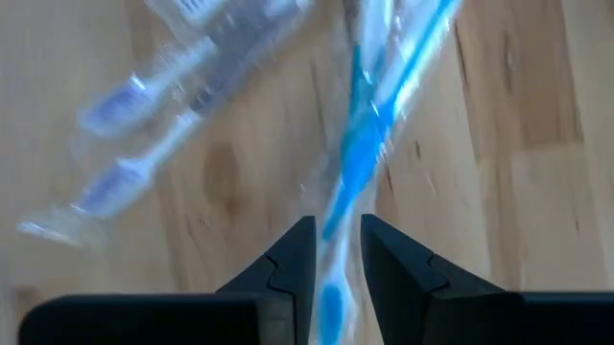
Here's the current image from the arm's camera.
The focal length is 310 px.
Question: What lateral offset do the fingertips have to make up to be aligned with the toothbrush at pixel x=127, y=108?
Answer: For the toothbrush at pixel x=127, y=108: 9.4 centimetres to the left.

Question: I need the approach-axis distance from the fingertips to the toothbrush at pixel x=127, y=108.
Answer: 4.3 centimetres in the pointing direction.

Question: From the wrist camera's point of view, how high or low is the toothbrush at pixel x=127, y=108 relative to the gripper's aim?
Answer: That's 3.4 centimetres up, gripper frame.

